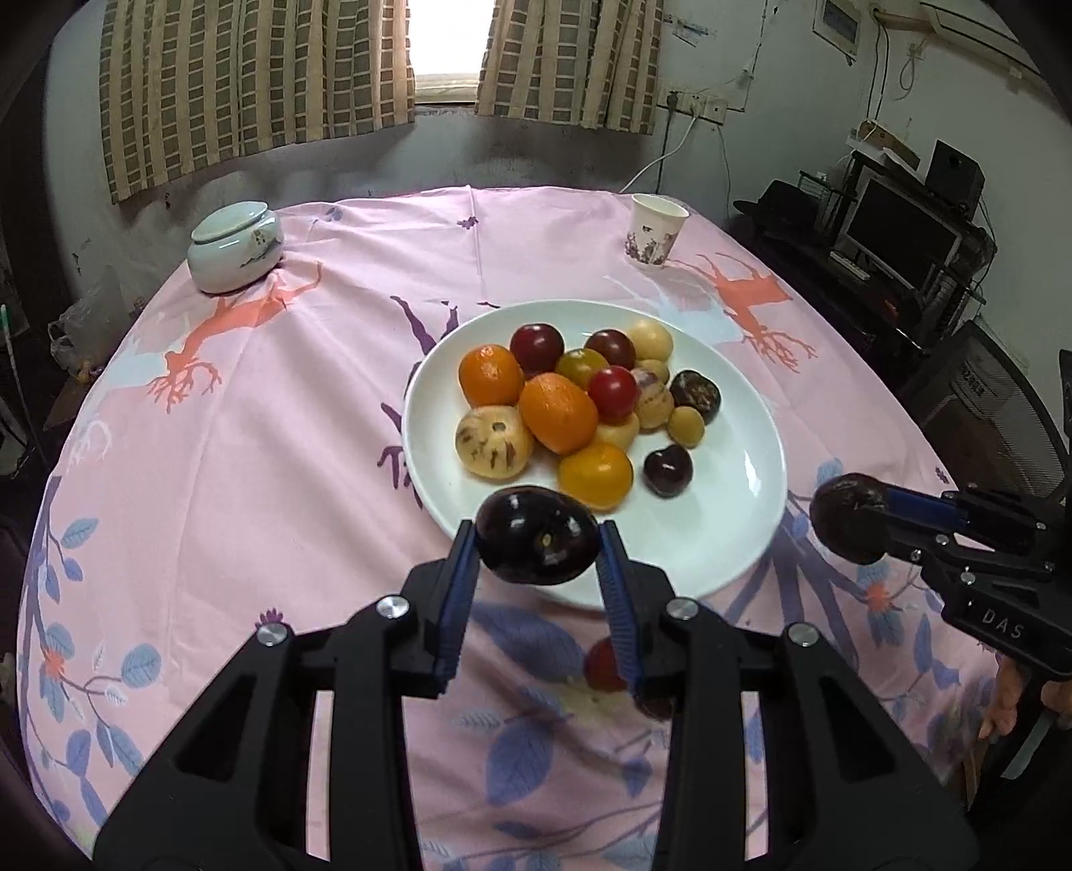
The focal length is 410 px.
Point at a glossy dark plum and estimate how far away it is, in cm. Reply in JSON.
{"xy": [537, 536], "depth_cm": 10.5}
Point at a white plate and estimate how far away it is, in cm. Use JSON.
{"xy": [729, 528], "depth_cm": 23.3}
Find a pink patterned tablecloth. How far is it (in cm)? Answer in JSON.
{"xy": [267, 416], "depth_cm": 26.3}
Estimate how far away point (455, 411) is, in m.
0.269
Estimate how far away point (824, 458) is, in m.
0.283
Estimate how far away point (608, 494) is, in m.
0.222
